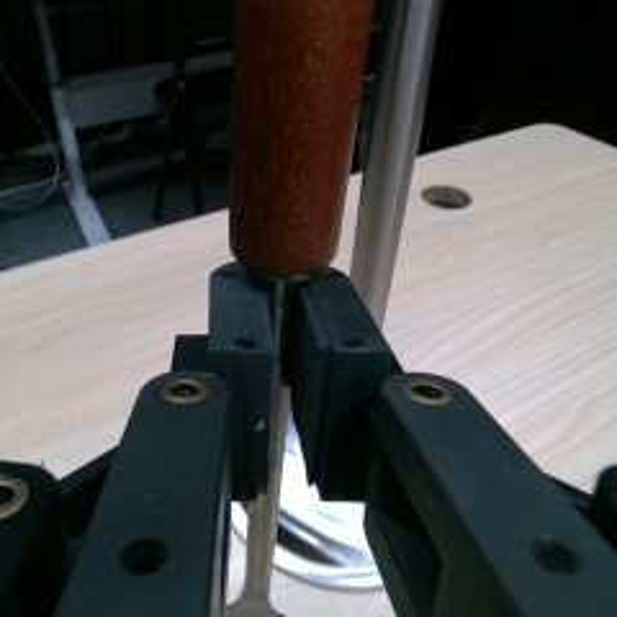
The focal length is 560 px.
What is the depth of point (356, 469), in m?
0.09
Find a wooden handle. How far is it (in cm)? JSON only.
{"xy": [302, 37], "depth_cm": 7.8}
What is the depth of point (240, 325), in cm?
8.7
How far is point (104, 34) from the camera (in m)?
1.85
